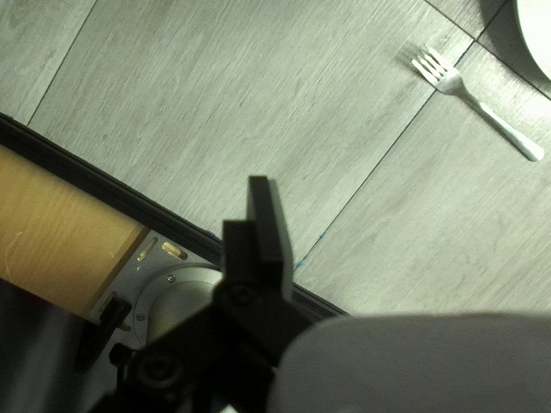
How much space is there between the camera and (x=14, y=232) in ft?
1.627

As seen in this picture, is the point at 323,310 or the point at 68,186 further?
the point at 323,310

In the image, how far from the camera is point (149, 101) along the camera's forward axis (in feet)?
1.553

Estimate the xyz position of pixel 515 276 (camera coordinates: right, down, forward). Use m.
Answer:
(0.263, 0.078, 0.613)

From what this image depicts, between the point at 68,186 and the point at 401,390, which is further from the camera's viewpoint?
the point at 68,186

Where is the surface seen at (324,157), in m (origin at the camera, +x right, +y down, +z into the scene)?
(0.048, -0.049, 0.524)

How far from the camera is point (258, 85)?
48.7 cm

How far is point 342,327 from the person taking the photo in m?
0.081

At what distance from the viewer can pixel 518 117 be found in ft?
1.786

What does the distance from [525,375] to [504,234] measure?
556 millimetres

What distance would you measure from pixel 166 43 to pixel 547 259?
1.546 ft

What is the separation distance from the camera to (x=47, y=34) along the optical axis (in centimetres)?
43.5

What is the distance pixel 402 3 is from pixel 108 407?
1.554 ft

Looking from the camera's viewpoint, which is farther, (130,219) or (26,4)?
(130,219)

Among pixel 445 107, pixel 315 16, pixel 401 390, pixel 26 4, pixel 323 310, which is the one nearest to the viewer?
pixel 401 390

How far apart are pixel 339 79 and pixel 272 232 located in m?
0.404

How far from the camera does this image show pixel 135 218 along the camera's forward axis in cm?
50.3

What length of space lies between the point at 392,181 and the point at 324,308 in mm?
155

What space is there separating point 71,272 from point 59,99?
7.08 inches

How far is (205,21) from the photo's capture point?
0.458 metres

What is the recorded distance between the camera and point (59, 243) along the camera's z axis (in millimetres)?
508

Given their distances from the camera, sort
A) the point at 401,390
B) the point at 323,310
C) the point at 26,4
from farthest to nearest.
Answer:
the point at 323,310
the point at 26,4
the point at 401,390

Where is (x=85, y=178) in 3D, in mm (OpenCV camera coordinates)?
(-182, -26, 478)
